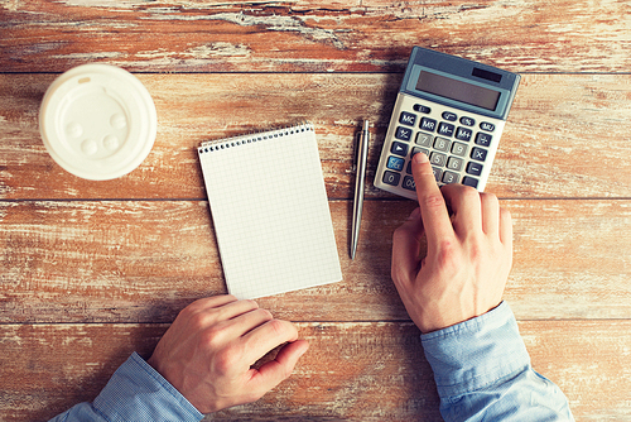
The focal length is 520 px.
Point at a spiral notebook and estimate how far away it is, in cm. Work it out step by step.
Position in the image: (270, 211)
Edges: (253, 134), (289, 291)
Apparent span = sqrt((289 - 253)^2 + (291 - 134)^2) = 161 px
True span: about 14.8 cm
Depth = focal length * true span / apparent span = 520 * 14.8 / 161 = 47.8 cm
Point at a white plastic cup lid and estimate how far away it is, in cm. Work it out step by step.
Position in the image: (97, 121)
Edges: (46, 92), (149, 150)
Apparent span = sqrt((149 - 46)^2 + (150 - 92)^2) = 118 px
True span: about 9.4 cm
Depth = focal length * true span / apparent span = 520 * 9.4 / 118 = 41.4 cm
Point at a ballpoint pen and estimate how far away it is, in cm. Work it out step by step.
Position in the image: (360, 186)
Edges: (352, 258), (366, 120)
Apparent span = sqrt((366 - 352)^2 + (258 - 120)^2) = 139 px
True span: about 12.5 cm
Depth = focal length * true span / apparent span = 520 * 12.5 / 139 = 46.8 cm
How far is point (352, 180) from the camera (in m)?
0.485
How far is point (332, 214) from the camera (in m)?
0.488
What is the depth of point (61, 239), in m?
0.482
